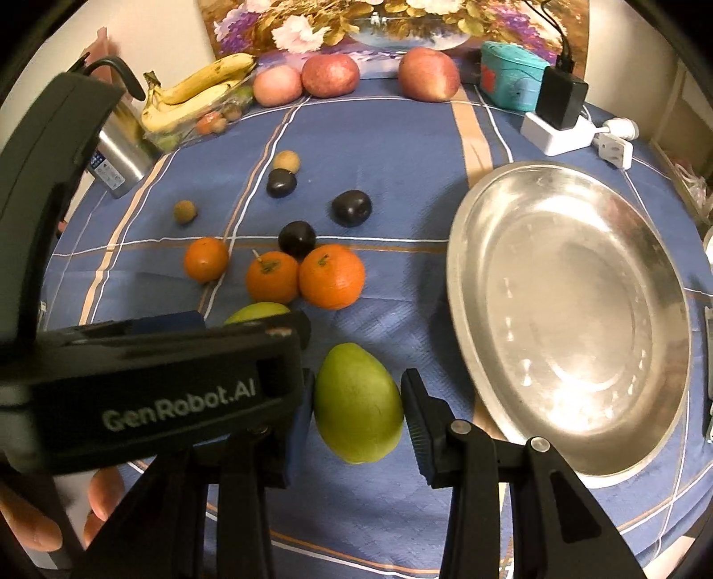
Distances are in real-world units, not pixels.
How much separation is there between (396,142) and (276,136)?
14.1 cm

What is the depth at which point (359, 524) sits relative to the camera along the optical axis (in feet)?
0.39

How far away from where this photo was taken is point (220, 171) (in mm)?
255

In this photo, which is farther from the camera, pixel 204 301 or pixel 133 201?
pixel 133 201

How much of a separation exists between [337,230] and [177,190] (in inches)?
9.10

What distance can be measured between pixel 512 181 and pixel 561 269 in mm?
74

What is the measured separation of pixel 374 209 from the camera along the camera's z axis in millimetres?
197

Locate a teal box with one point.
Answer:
[512,75]

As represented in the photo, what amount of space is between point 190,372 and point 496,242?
188 mm

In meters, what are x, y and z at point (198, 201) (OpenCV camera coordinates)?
(-0.167, -0.112, 0.241)

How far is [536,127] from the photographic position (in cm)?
19.5

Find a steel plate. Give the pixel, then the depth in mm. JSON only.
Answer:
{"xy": [568, 311], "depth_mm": 147}

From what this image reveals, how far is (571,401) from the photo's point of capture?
0.12 m

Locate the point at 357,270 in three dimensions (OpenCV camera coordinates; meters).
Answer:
(0.001, -0.020, 0.154)

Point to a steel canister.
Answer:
(118, 151)

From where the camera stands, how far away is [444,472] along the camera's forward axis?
63 millimetres

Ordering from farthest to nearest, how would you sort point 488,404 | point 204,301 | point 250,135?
1. point 250,135
2. point 204,301
3. point 488,404

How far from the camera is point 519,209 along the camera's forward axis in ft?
0.57

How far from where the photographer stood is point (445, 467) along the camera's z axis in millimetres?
65

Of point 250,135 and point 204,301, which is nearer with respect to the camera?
point 204,301

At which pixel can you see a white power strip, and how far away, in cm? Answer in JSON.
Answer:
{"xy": [551, 140], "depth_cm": 18.8}
